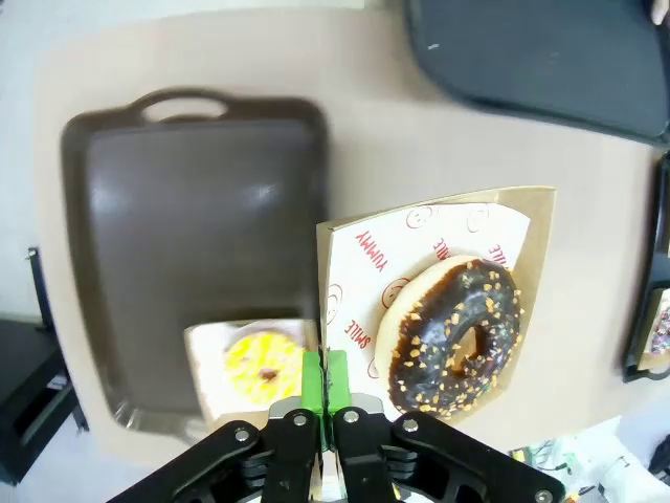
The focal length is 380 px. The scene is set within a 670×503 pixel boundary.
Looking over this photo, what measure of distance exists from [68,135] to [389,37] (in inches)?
13.75

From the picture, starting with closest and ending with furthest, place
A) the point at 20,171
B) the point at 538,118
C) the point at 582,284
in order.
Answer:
the point at 538,118 → the point at 582,284 → the point at 20,171

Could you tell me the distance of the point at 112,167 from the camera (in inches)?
13.65

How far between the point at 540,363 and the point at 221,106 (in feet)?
1.682

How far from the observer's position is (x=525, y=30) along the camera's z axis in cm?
34.3

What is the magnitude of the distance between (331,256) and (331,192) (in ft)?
0.804

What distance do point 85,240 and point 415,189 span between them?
0.365 metres

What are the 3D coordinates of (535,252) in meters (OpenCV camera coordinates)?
(0.109, -0.002, 0.185)

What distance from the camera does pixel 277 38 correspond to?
0.332 meters

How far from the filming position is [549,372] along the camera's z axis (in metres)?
0.473

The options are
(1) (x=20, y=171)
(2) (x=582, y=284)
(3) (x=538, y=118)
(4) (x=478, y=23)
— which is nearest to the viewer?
(4) (x=478, y=23)

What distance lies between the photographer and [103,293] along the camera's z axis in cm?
38.0

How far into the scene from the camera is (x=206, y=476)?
83 mm

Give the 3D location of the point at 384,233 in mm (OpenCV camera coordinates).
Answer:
(20, -9, 147)

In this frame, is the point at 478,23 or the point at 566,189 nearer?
the point at 478,23

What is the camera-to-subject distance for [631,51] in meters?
0.356

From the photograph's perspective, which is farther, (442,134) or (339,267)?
(442,134)

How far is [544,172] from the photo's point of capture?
392mm

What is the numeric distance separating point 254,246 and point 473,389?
0.863 feet

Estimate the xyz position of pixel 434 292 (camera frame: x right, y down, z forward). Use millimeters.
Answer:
(42, 15, 154)

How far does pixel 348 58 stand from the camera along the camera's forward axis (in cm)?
34.4

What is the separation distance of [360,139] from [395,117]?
43 mm

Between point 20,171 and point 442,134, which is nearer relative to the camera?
point 442,134
